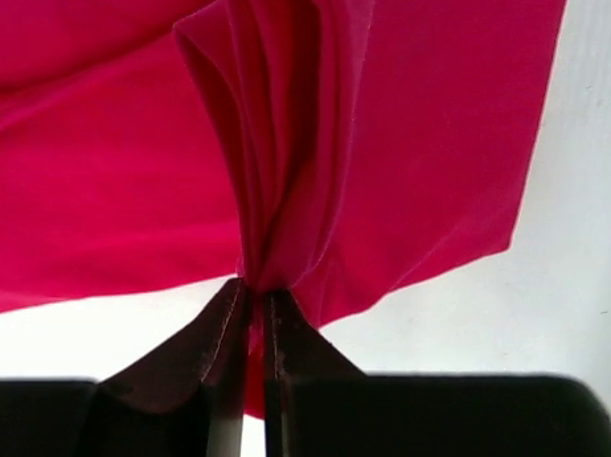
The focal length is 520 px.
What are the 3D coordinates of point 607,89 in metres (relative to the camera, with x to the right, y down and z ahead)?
(0.139, -0.064, 0.244)

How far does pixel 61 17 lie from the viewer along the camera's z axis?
8.00 inches

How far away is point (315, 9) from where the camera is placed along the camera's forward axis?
126 millimetres

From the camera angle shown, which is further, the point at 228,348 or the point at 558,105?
the point at 558,105

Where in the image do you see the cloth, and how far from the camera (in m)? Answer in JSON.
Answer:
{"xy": [294, 105], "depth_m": 0.134}

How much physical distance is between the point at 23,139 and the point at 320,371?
0.690 ft

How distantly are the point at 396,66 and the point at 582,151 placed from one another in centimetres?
11.3

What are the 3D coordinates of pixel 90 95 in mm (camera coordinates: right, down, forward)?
(-95, -59, 223)

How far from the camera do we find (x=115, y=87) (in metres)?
0.223

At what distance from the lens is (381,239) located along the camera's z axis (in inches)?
10.49

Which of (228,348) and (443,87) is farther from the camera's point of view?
(443,87)

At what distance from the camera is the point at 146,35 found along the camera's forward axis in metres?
0.211

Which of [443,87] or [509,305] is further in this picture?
[509,305]

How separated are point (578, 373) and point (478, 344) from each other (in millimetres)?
86

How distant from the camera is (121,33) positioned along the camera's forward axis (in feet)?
0.686

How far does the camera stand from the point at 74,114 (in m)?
0.228

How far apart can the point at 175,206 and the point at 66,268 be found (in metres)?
0.075

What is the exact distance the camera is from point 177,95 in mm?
228
